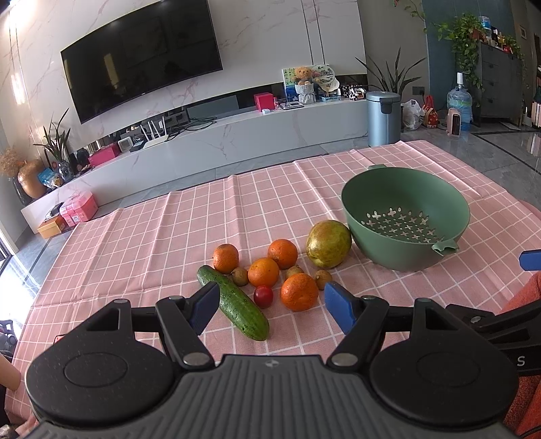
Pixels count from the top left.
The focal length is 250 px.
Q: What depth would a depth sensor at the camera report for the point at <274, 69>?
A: Approx. 1.65 meters
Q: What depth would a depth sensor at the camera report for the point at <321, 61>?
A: Approx. 1.66 meters
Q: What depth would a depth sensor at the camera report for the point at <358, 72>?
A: Approx. 1.74 meters
